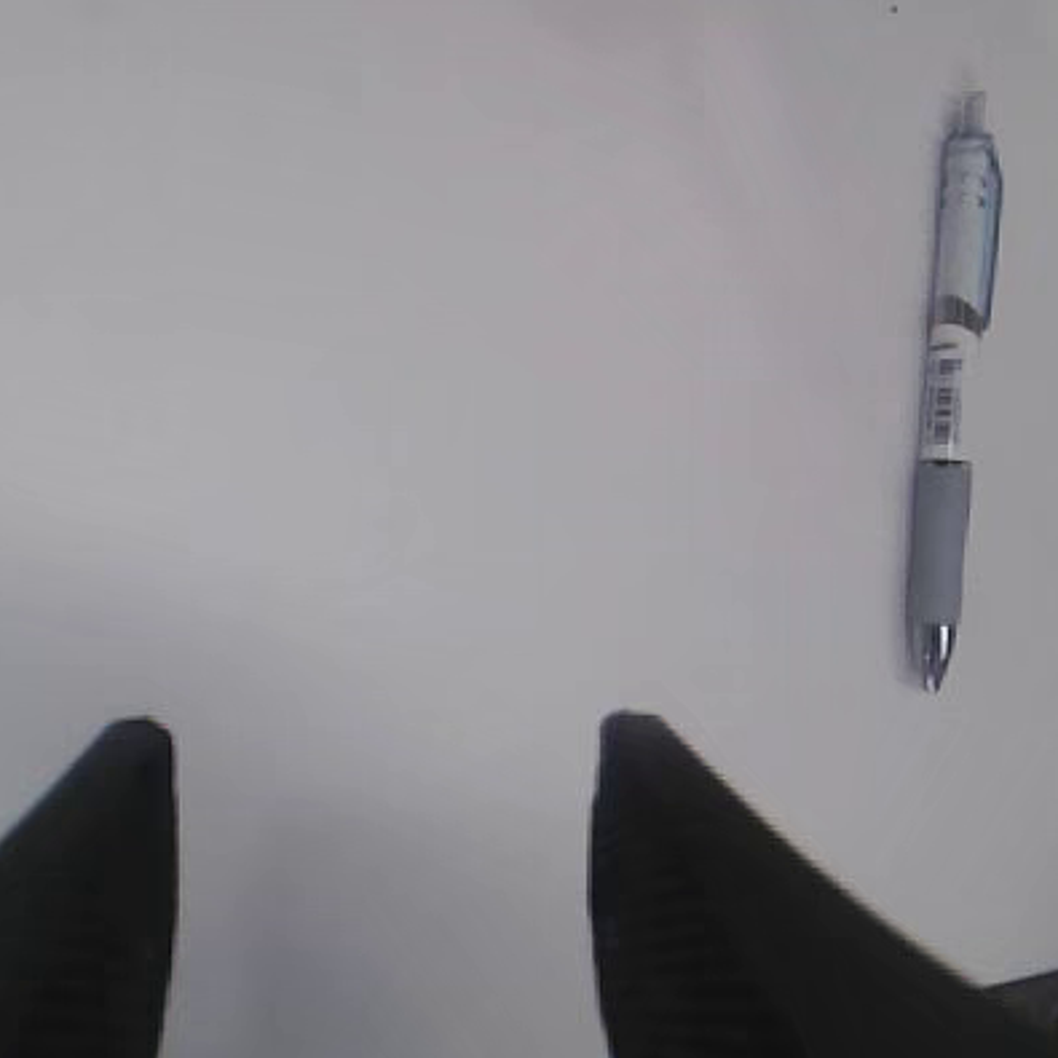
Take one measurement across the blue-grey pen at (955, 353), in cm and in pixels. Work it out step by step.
True span ≈ 14.9 cm
Endpoints: (927, 689), (978, 94)
Span in pixels = √((978 - 927)² + (689 - 94)²) = 597 px
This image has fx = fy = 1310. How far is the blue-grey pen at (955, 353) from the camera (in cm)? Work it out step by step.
Distance from the camera = focal length · true span / span in pixels = 1310 · 14.9 / 597 = 32.7 cm
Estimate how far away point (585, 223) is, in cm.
31.7
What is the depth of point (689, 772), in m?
0.106
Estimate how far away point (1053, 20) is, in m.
0.341
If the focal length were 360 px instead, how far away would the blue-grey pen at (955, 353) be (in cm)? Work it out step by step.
Distance from the camera = focal length · true span / span in pixels = 360 · 14.9 / 597 = 9.0 cm
